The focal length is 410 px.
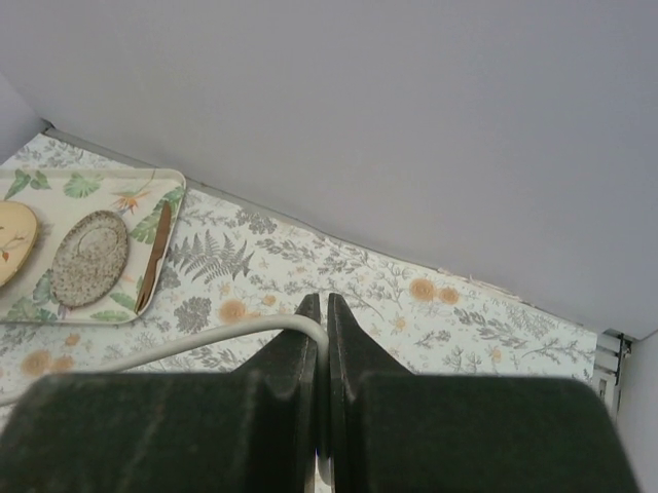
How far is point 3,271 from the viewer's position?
0.638m

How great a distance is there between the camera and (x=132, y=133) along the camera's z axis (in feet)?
2.452

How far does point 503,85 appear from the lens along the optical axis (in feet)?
1.241

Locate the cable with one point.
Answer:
[207,340]

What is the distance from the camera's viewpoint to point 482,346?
1.879 feet

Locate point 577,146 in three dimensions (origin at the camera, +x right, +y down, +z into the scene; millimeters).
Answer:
(242, -102, 390)

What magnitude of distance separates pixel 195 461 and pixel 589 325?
686 mm

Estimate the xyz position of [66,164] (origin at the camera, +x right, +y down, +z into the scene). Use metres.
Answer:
(-0.523, -0.172, 0.795)

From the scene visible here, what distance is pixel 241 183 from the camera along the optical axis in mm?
714

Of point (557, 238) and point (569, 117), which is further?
point (557, 238)

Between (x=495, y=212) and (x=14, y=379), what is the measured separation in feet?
2.290

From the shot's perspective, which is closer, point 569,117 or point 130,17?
point 569,117

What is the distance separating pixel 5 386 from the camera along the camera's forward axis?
0.563 m

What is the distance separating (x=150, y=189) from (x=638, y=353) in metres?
0.826

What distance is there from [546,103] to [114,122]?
2.361 feet

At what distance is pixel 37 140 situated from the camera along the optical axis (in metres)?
0.838

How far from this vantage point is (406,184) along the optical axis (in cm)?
53.5

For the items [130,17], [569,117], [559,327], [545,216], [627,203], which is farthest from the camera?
[559,327]
